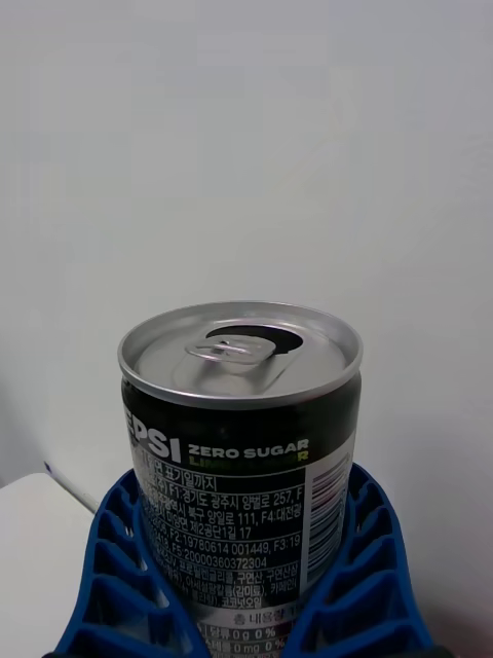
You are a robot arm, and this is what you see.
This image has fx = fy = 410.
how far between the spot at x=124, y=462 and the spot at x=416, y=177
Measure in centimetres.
44.5
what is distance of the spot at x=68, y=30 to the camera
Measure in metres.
0.293
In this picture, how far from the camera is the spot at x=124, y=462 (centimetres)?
48.8
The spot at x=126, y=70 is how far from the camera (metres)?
0.265
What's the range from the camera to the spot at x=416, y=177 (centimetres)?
16.9
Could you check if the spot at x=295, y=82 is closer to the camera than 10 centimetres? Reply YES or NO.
NO
